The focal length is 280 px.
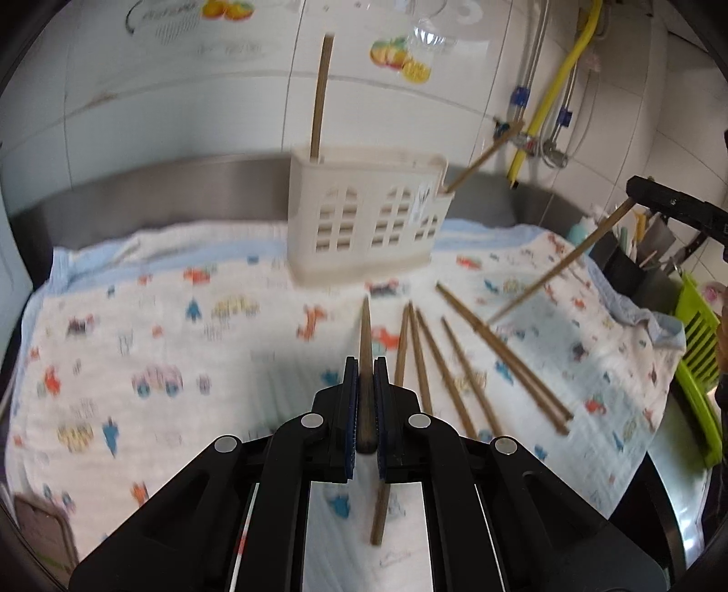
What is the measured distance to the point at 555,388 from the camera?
0.840 ft

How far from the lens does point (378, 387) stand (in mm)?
99

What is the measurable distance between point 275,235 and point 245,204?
6.0cm

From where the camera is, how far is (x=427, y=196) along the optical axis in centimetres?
29.0

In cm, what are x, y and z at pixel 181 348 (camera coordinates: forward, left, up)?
(21.4, 17.1, -4.9)

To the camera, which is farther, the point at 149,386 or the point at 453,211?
the point at 453,211

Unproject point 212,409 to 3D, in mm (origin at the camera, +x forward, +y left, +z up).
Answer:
(182, 121, -90)

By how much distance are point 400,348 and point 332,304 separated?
85 millimetres

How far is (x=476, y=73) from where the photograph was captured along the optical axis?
32.8 cm

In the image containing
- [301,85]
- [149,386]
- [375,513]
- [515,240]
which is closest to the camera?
[375,513]

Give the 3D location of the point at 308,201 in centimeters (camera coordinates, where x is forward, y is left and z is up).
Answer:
(23.8, 5.3, 8.4)

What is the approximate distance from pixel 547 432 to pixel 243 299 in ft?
1.12

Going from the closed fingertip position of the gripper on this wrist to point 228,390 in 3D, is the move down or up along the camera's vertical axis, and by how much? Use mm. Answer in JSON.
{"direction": "down", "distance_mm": 43}

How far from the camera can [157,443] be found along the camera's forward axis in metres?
0.15

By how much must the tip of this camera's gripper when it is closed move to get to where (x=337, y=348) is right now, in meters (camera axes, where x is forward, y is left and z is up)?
(0.123, 0.027, -0.015)

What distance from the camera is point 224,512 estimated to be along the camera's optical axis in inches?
1.69

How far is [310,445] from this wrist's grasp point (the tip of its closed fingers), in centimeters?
6.2

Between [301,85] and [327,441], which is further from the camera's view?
[301,85]

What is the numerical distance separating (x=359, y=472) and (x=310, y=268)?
20.4cm

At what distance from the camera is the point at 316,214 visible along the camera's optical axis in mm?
249

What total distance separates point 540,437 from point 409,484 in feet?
0.46

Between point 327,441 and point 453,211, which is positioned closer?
point 327,441

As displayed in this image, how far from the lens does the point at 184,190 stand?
28.2 centimetres

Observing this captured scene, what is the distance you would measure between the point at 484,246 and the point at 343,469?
480mm

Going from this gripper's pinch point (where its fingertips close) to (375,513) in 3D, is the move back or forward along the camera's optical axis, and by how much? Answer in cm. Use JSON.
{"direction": "forward", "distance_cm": 1.9}

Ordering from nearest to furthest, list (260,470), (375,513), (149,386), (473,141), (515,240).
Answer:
1. (260,470)
2. (375,513)
3. (149,386)
4. (473,141)
5. (515,240)

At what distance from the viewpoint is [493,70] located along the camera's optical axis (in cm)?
32.8
